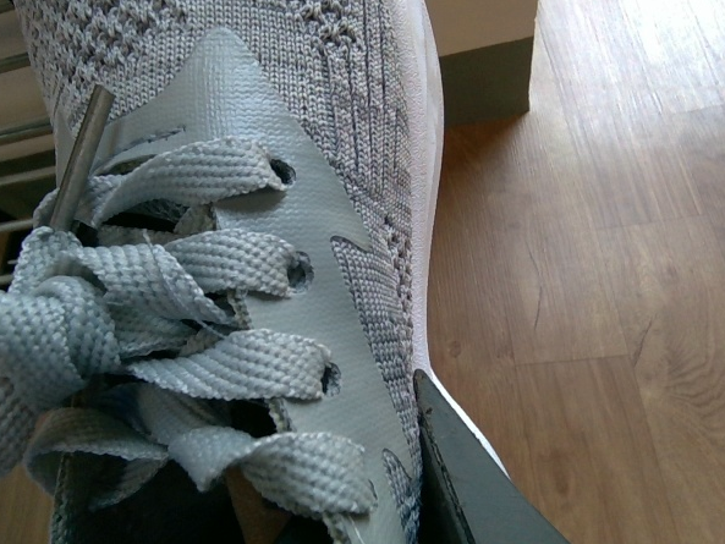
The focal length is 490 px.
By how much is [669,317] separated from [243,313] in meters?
0.525

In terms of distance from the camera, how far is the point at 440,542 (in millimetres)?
69

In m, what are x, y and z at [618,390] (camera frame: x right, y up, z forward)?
(0.247, -0.115, 0.468)

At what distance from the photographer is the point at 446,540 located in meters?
0.066

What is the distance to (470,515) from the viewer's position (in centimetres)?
6.2

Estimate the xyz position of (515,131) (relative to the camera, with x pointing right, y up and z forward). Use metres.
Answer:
(0.184, 0.170, 0.590)

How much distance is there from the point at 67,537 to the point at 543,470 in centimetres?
46.6

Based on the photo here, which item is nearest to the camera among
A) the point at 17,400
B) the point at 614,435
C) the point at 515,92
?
the point at 17,400

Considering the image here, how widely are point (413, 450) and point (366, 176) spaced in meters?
0.046

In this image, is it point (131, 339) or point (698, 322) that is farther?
point (698, 322)

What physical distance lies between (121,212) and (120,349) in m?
0.022

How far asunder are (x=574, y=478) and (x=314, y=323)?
18.59 inches

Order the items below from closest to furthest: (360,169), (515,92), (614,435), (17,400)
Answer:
1. (17,400)
2. (360,169)
3. (614,435)
4. (515,92)

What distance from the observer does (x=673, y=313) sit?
1.572 feet

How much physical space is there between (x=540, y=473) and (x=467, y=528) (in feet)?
1.495

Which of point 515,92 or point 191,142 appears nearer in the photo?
point 191,142

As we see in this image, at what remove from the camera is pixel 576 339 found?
493 millimetres

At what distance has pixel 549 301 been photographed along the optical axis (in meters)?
0.512

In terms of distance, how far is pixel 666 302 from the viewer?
484mm

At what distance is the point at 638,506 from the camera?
0.432 meters

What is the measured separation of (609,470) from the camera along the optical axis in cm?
44.6

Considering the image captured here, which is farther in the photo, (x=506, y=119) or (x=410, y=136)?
(x=506, y=119)

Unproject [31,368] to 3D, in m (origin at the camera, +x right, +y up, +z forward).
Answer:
(-0.041, -0.012, 0.059)
